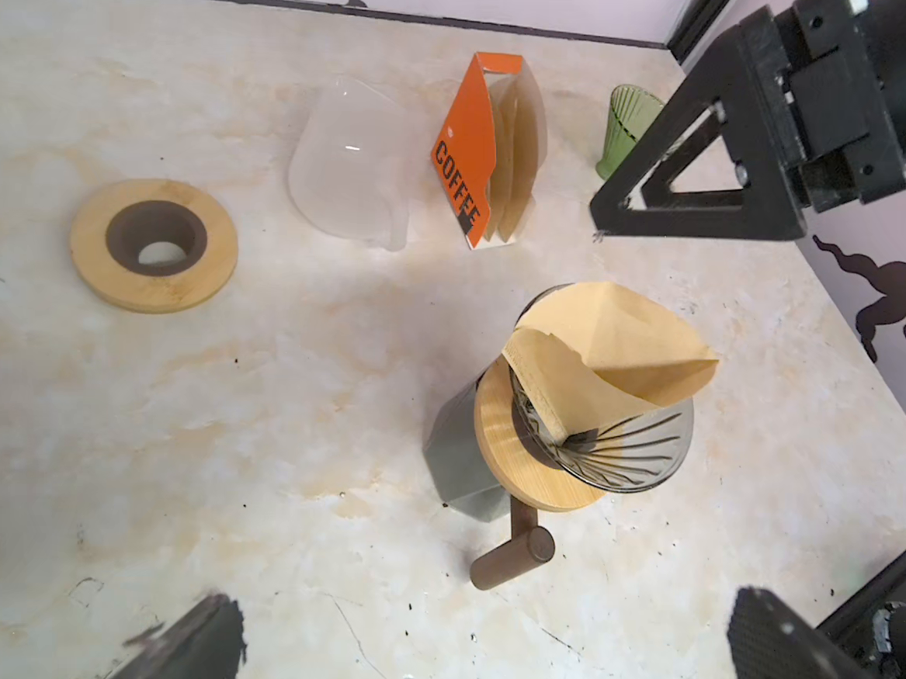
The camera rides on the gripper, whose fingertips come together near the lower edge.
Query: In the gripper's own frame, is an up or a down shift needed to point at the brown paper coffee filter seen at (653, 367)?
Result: down
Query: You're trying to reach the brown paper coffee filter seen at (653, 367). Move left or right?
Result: right
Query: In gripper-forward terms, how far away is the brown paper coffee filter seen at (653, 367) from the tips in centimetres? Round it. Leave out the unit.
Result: 18
